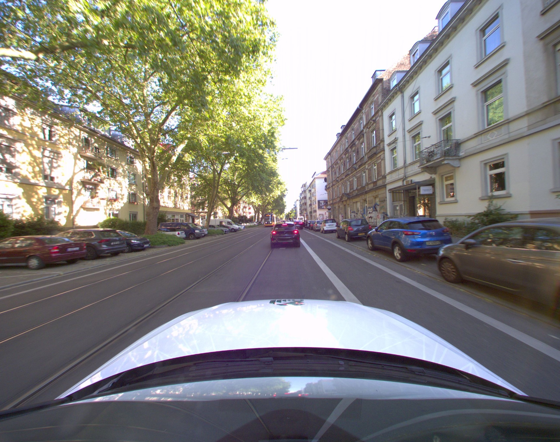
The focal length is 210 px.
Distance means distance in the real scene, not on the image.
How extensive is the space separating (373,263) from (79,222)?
28875 mm

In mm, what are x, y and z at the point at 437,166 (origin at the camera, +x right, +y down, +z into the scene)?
(10321, -3502, 14060)

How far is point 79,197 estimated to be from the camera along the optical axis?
22.4m

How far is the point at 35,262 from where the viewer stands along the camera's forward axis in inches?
351

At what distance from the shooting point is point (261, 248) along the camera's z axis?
11.7 meters

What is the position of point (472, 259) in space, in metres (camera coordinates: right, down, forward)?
(4.00, 0.83, 4.44)

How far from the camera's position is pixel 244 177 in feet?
106

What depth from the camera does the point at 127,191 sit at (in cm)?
2918

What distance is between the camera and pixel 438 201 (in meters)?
14.2

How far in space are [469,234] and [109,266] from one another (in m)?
12.7

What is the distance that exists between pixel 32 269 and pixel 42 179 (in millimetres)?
15913

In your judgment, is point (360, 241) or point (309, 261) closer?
point (309, 261)

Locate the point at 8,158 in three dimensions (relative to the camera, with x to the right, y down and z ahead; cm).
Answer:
(-2208, -483, 1679)

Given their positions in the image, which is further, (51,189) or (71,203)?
(71,203)

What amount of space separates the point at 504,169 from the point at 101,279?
16822 mm

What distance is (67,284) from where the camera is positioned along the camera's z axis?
597 centimetres

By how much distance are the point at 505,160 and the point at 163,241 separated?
69.8 ft

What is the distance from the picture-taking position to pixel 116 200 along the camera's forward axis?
89.0 feet

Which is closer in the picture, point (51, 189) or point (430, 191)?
point (430, 191)

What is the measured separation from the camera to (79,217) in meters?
22.2

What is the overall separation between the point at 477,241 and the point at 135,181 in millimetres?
37756

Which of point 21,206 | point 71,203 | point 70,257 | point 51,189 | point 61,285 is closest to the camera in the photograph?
point 61,285

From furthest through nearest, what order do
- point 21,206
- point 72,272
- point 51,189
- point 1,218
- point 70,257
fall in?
point 51,189, point 21,206, point 1,218, point 70,257, point 72,272
